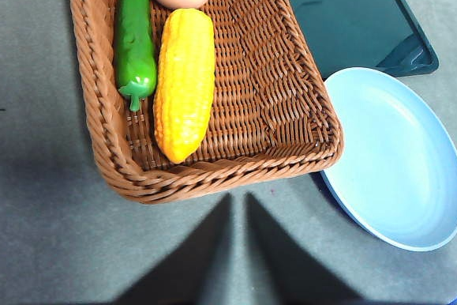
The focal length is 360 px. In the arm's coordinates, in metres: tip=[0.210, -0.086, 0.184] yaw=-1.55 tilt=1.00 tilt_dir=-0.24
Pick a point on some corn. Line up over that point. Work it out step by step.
Corn: pixel (184, 84)
Spot straight below the gripper: (153, 283)
Offset right in the image ≈ -0.004 m
Offset up in the image ≈ 0.130 m
Image right, in the arm's axes = (cos(yaw), sin(yaw)) = (cos(-1.55), sin(-1.55)) = (0.021, -1.000)
Image up, in the arm's axes = (-sin(yaw), cos(yaw)) = (1.000, 0.021)
Move = offset right × image right + offset up × image up = -0.004 × (0.021, -1.000) + 0.130 × (1.000, 0.021) = (0.130, 0.007) m
New position = tip + move = (0.210, -0.086) + (0.130, 0.007) = (0.340, -0.079) m
Length of the move = √(0.130² + 0.007²) = 0.130 m
Lined up to begin with (within 0.02 m)? 0.130 ≥ 0.02, so no
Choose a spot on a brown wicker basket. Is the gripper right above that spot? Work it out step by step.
Brown wicker basket: pixel (218, 174)
Spot straight below the gripper: (153, 283)
Offset right in the image ≈ 0.023 m
Offset up in the image ≈ 0.057 m
Image right, in the arm's axes = (cos(yaw), sin(yaw)) = (cos(-1.55), sin(-1.55)) = (0.021, -1.000)
Image up, in the arm's axes = (-sin(yaw), cos(yaw)) = (1.000, 0.021)
Move = offset right × image right + offset up × image up = 0.023 × (0.021, -1.000) + 0.057 × (1.000, 0.021) = (0.057, -0.022) m
New position = tip + move = (0.210, -0.086) + (0.057, -0.022) = (0.267, -0.108) m
Length of the move = √(0.057² + (-0.022)²) = 0.061 m
Lined up (within 0.02 m)? 0.061 ≥ 0.02, so no
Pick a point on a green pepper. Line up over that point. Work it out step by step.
Green pepper: pixel (134, 28)
Spot straight below the gripper: (153, 283)
Offset right in the image ≈ -0.048 m
Offset up in the image ≈ 0.181 m
Image right, in the arm's axes = (cos(yaw), sin(yaw)) = (cos(-1.55), sin(-1.55)) = (0.021, -1.000)
Image up, in the arm's axes = (-sin(yaw), cos(yaw)) = (1.000, 0.021)
Move = offset right × image right + offset up × image up = -0.048 × (0.021, -1.000) + 0.181 × (1.000, 0.021) = (0.180, 0.052) m
New position = tip + move = (0.210, -0.086) + (0.180, 0.052) = (0.390, -0.034) m
Length of the move = √(0.180² + 0.052²) = 0.187 m
Lined up to begin with (within 0.02 m)? 0.187 ≥ 0.02, so no
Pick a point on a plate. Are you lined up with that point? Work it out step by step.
Plate: pixel (395, 154)
Spot straight below the gripper: (153, 283)
Offset right in the image ≈ 0.259 m
Offset up in the image ≈ 0.148 m
Image right, in the arm's axes = (cos(yaw), sin(yaw)) = (cos(-1.55), sin(-1.55)) = (0.021, -1.000)
Image up, in the arm's axes = (-sin(yaw), cos(yaw)) = (1.000, 0.021)
Move = offset right × image right + offset up × image up = 0.259 × (0.021, -1.000) + 0.148 × (1.000, 0.021) = (0.153, -0.256) m
New position = tip + move = (0.210, -0.086) + (0.153, -0.256) = (0.363, -0.342) m
Length of the move = √(0.153² + (-0.256)²) = 0.298 m
Lined up (within 0.02 m)? 0.298 ≥ 0.02, so no
